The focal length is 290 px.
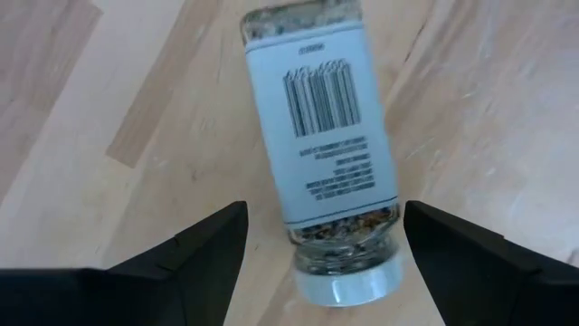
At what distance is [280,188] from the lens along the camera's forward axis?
0.323 feet

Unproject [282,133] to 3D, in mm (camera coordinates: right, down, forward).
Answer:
(-3, -11, 95)

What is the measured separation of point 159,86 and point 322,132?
8.5 cm

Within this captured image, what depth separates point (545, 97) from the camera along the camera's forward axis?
0.15 m

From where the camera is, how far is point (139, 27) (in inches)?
5.18

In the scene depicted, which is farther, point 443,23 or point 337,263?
point 443,23

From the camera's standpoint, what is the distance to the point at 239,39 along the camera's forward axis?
0.443ft

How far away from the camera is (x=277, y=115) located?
0.10 meters

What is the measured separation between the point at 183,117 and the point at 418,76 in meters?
0.12

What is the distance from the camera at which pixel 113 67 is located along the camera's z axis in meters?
0.13

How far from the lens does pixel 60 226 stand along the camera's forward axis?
137mm

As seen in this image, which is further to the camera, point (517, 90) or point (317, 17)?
point (517, 90)

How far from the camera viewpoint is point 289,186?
98 mm

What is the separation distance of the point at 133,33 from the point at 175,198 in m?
0.08

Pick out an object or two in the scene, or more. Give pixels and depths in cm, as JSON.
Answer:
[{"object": "white-capped bottle", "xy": [327, 155], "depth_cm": 9.7}]

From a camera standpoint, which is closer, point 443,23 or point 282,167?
point 282,167

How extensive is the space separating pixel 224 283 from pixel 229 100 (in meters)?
0.08

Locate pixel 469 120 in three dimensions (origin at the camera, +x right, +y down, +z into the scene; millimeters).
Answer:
(89, -23, 146)
